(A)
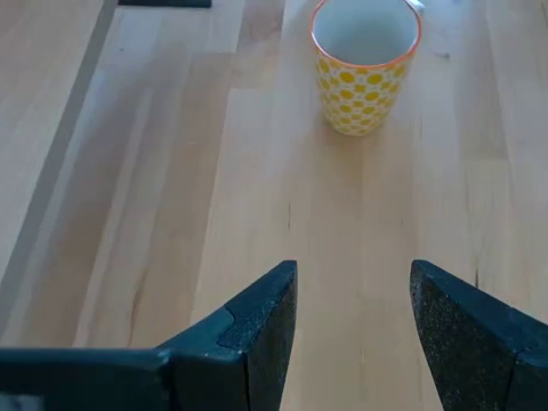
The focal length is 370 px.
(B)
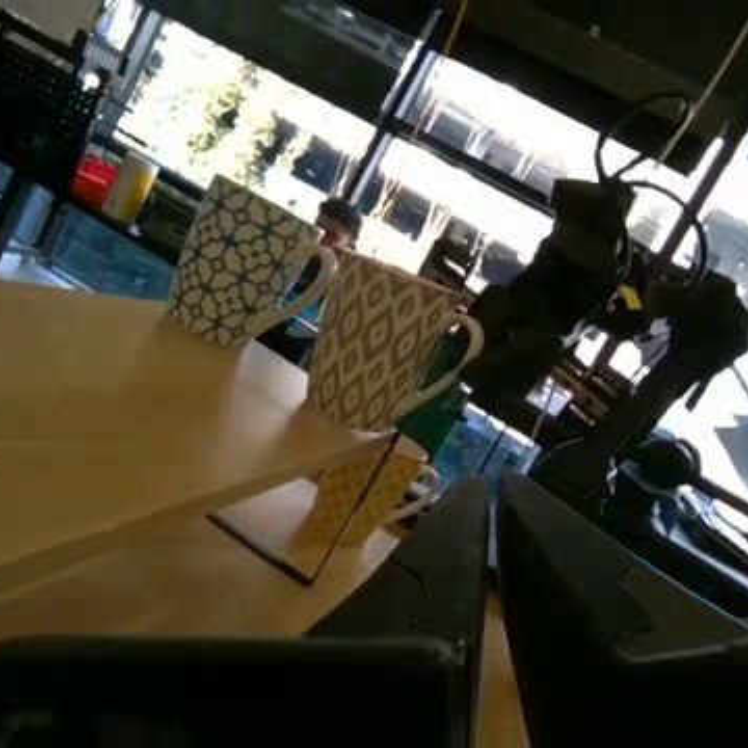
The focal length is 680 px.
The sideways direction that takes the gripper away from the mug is right.
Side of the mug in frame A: right.
